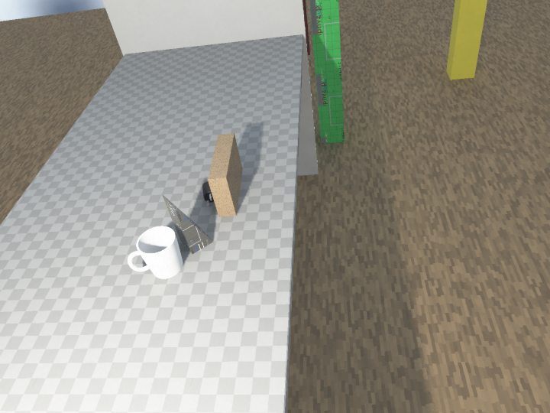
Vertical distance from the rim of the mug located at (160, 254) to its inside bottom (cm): 8.5 cm
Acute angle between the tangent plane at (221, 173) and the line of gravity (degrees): 89°
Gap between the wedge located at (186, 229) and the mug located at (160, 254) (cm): 1.9 cm
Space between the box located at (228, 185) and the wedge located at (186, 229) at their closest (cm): 5.4 cm
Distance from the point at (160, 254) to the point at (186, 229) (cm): 8.8 cm
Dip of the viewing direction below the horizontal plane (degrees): 42°
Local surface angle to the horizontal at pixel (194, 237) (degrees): 90°
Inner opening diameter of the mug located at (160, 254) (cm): 7.8 cm
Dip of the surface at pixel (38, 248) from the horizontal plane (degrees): 0°
